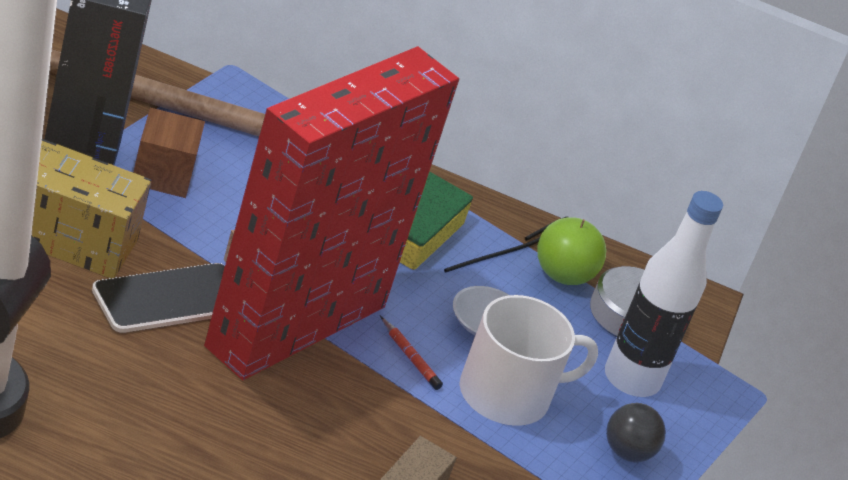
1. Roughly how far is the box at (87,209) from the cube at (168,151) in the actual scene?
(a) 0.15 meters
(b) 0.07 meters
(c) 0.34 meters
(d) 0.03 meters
a
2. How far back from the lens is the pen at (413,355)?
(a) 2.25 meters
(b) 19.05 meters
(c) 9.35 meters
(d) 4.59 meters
a
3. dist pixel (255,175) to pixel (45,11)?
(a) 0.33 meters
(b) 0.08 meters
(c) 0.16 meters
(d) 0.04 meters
a
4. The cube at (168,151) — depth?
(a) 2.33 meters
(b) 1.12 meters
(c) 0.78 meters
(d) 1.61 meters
a
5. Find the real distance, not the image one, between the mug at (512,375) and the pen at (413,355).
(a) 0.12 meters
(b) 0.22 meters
a
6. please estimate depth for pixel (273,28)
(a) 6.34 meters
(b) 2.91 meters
b
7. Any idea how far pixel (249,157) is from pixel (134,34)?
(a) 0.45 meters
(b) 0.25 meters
b
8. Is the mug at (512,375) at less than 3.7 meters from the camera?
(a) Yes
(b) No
a
